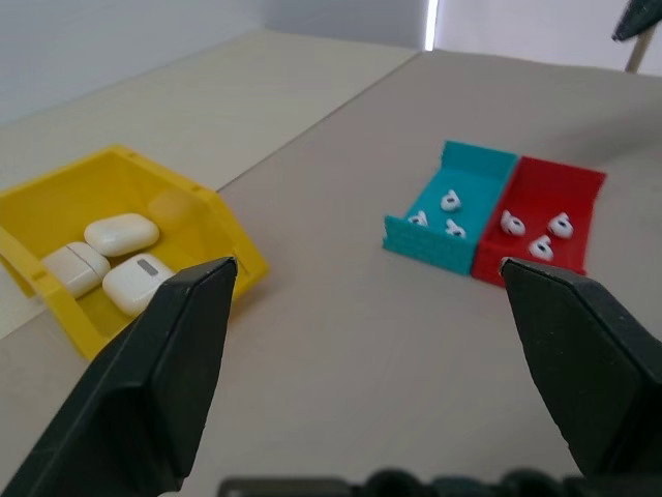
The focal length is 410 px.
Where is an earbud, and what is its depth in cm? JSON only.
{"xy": [511, 225], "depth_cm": 32.8}
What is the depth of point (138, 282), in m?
0.28
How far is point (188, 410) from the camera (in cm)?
7.0
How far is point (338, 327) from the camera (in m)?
0.27
